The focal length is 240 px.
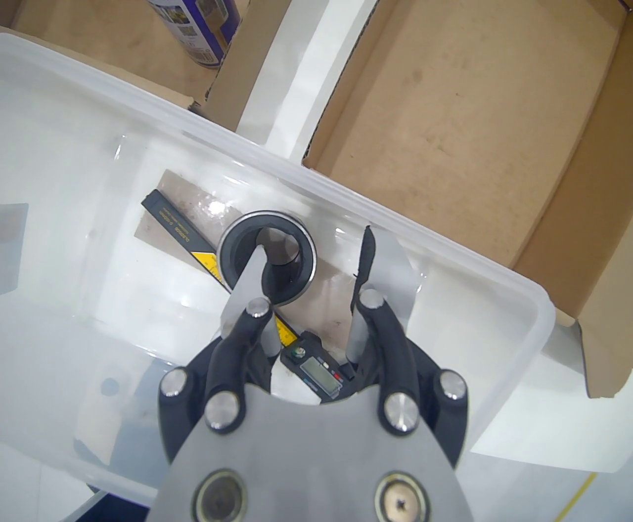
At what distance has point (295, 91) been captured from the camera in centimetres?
17.3

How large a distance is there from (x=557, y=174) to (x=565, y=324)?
0.134 metres

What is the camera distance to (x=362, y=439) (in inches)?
2.08

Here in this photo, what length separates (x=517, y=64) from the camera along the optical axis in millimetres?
178

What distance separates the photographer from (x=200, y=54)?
0.478 ft

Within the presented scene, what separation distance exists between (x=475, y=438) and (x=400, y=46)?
26.0 cm

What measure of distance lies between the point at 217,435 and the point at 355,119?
0.197 m

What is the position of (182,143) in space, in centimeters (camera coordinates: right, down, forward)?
(-9.9, -7.9, 17.0)

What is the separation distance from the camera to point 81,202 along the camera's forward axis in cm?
17.2

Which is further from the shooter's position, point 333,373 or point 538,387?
point 538,387

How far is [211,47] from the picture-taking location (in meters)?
0.140

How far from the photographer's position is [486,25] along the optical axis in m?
0.171

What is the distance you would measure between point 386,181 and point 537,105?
0.146 meters

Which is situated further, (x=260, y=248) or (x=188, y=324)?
(x=188, y=324)

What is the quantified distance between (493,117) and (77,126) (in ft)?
1.069

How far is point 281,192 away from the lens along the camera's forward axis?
0.601 feet

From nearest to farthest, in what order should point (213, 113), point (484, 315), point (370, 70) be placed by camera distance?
1. point (213, 113)
2. point (370, 70)
3. point (484, 315)

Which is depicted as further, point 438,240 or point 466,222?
point 466,222

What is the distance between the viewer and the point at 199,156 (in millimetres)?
173

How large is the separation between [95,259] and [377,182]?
0.235 meters

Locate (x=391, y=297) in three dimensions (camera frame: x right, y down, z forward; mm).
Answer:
(26, 16, 83)

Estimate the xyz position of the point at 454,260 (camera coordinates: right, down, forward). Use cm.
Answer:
(6.1, 0.4, 10.4)

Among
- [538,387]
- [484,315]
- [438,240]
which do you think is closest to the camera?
[438,240]
